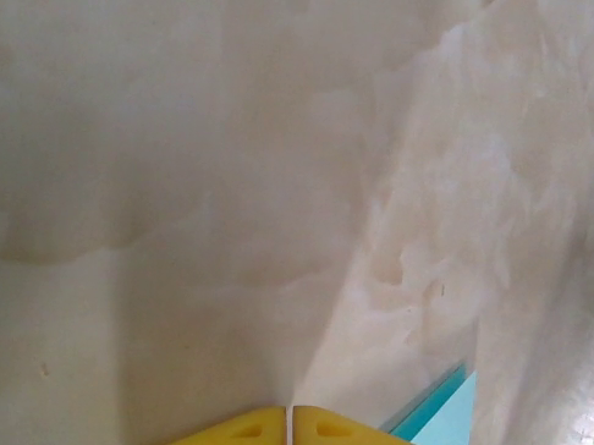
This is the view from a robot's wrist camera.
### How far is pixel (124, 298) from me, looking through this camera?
6.8 centimeters.

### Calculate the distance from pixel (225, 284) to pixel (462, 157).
8.1 centimeters.

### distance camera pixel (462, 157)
13.1 centimeters.

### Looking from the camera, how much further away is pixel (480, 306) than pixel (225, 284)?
7.4 centimeters.

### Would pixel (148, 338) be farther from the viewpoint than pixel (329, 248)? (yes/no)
No.

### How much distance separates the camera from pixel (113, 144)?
6.4 centimeters.

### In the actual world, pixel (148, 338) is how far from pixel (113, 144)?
2.9 centimeters.

